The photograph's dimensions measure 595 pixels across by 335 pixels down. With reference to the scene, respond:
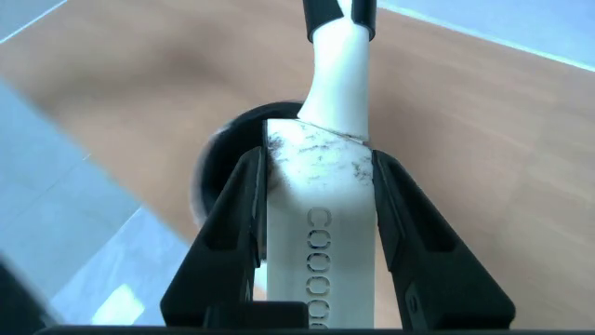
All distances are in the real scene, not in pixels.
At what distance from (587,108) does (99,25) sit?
1.048 m

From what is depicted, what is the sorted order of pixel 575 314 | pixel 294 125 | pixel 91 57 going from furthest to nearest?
pixel 91 57 → pixel 575 314 → pixel 294 125

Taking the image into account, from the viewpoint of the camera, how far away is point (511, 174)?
1.448ft

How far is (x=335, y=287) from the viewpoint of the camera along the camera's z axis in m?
0.129

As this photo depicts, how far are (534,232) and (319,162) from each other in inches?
16.32

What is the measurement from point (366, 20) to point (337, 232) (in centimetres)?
9.9

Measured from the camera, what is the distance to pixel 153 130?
22.16 inches

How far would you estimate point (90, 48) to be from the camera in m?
0.725

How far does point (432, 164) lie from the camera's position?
462 mm

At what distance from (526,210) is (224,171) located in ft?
1.350

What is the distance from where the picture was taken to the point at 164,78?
637 millimetres

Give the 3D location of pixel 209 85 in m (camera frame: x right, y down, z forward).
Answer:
(-0.174, -0.164, 0.610)

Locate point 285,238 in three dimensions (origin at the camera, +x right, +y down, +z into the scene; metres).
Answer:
(-0.004, 0.031, 0.129)

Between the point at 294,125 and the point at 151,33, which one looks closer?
the point at 294,125

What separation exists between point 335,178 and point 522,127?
0.490 m

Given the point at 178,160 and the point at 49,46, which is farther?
the point at 49,46

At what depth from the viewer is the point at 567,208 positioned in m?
0.410

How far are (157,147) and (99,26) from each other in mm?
475

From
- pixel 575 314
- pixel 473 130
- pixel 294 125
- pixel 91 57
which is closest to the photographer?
pixel 294 125

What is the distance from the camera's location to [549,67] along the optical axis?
0.516 meters

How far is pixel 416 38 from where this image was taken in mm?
603

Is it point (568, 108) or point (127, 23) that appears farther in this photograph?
point (127, 23)

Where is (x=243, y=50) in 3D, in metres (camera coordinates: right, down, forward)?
(-0.115, -0.249, 0.653)
